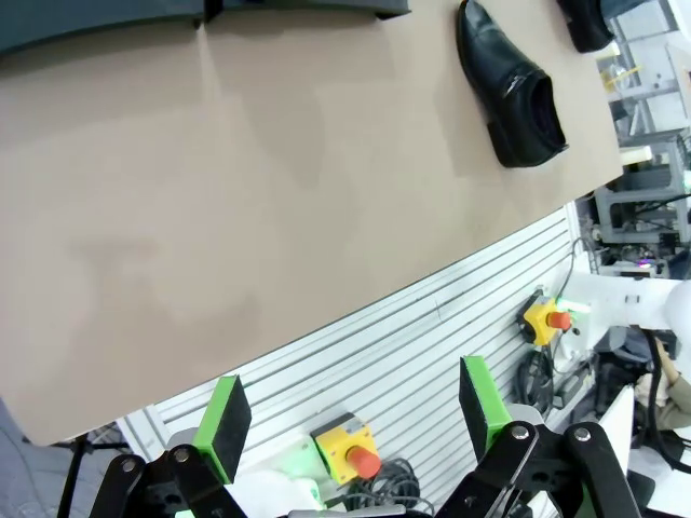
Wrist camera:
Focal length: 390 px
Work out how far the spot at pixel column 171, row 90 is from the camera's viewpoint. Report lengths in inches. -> 12.5
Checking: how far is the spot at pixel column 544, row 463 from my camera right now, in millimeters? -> 86
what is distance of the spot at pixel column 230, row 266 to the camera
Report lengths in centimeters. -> 35.8
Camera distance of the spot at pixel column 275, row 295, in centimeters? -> 38.0
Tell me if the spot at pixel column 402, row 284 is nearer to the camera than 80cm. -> yes
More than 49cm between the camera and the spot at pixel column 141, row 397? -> no
